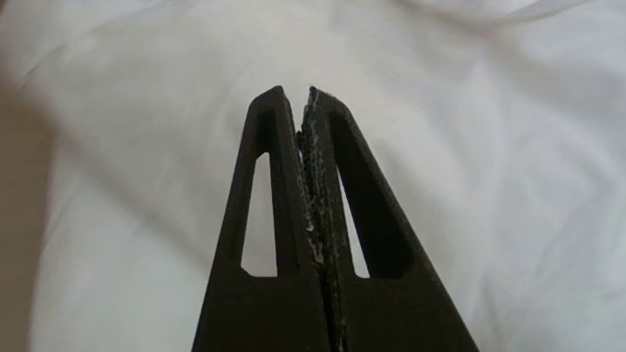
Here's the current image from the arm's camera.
Compared with the spot at <558, 328>, is the spot at <130, 15> farther from the camera? Reply YES or NO. Answer: YES.
Is the spot at <492, 30> in front of the spot at <562, 207>, as seen from the camera? Reply YES or NO. Answer: NO.
Of the two, the spot at <529, 118> and the spot at <183, 267>, which is closest to the camera? Answer: The spot at <529, 118>.
What's the distance to the spot at <539, 229> from the camera position? Answer: ~38.7 cm.
